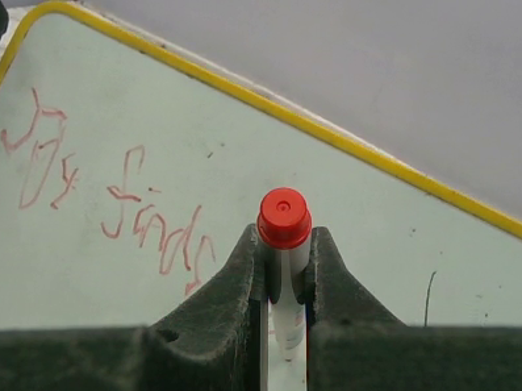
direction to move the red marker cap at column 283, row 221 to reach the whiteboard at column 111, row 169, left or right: left
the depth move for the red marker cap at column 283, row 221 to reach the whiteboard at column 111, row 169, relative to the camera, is farther
